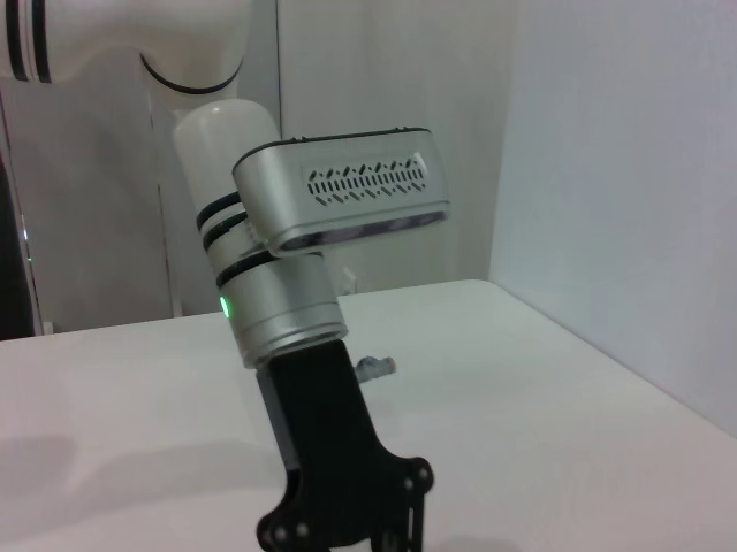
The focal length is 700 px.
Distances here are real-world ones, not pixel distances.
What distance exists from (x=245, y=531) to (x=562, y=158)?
48.4 cm

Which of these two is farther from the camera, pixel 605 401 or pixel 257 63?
pixel 257 63

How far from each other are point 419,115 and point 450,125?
4.27 inches

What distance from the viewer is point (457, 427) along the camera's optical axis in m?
0.569

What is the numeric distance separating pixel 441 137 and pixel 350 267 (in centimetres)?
52.0

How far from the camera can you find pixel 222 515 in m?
0.463

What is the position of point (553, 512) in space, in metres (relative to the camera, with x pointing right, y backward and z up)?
(0.121, -0.479, -0.160)

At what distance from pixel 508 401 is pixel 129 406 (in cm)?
32.0

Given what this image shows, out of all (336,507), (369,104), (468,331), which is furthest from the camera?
(369,104)

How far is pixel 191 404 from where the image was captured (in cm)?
58.6

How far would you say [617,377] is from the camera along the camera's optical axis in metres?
0.659

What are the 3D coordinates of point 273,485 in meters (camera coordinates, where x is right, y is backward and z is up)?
(-0.072, -0.492, -0.146)

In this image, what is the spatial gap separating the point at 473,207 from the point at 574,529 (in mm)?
761

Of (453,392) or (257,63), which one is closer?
(453,392)

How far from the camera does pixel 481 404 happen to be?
60.3cm

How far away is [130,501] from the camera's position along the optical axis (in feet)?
1.547

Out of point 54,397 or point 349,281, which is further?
point 349,281

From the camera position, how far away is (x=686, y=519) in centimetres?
47.9

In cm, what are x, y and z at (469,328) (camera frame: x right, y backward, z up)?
(10.0, -74.4, -5.4)

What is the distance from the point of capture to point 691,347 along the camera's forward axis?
0.601 m

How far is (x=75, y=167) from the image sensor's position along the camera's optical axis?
1.719 m

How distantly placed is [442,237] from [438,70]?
29.2cm

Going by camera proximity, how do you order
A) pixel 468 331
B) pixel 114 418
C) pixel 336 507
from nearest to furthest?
1. pixel 336 507
2. pixel 114 418
3. pixel 468 331
